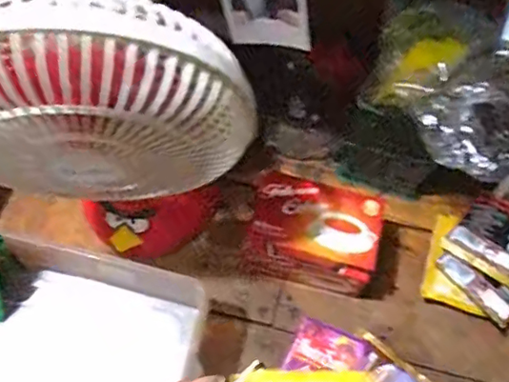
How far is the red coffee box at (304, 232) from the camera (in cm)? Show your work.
Endpoints: (249, 223), (378, 251)
True size ≈ 13.1 cm
Size in the image = √((378 - 249)² + (251 - 223)²) = 132 px
Focal length ≈ 570 px
Distance = focal length · true size / size in the image = 570 · 13.1 / 132 = 56.6 cm
